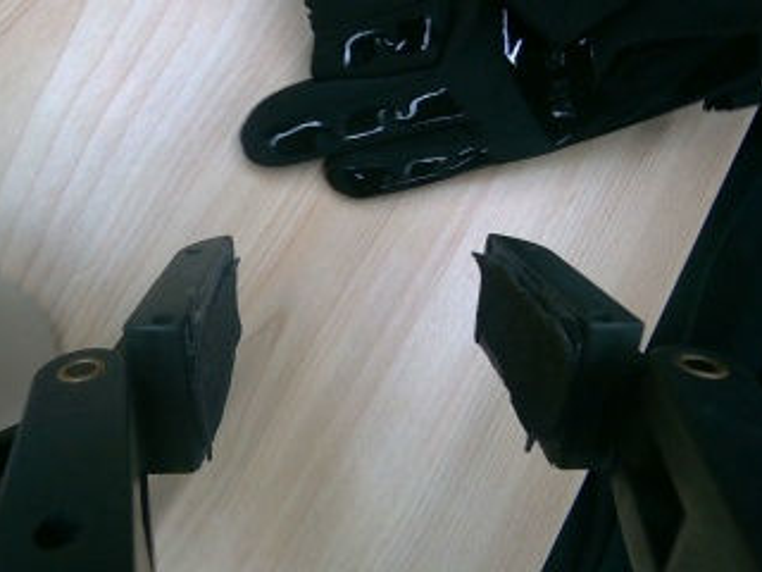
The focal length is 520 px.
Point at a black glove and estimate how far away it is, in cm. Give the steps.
Location: (458, 86)
Endpoints: (267, 98), (758, 98)
Size in pixels = 758 - 267 = 491 px
Physical size ≈ 17.0 cm
Depth = focal length · physical size / size in pixels = 520 · 17.0 / 491 = 18.0 cm
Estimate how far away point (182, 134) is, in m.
0.18
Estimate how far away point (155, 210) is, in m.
0.18
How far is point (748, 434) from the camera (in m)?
0.06
